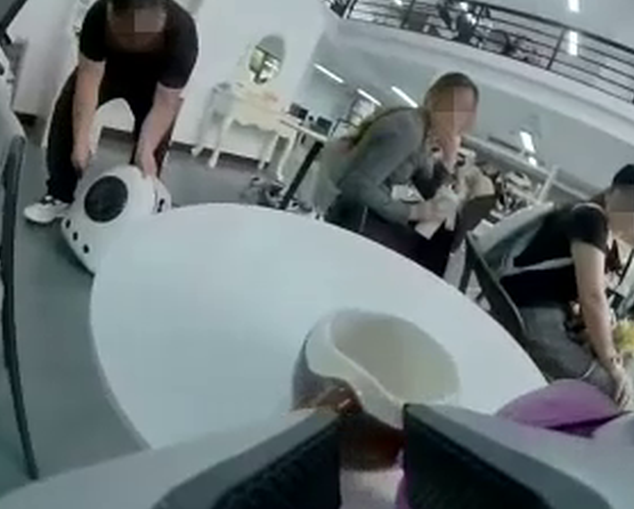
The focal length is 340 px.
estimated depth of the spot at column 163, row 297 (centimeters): 27
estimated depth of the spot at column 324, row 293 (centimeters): 39
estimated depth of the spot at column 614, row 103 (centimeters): 311
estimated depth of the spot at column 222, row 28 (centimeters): 290
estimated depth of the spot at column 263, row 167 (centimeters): 401
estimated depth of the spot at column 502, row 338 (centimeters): 46
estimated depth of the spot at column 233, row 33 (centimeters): 301
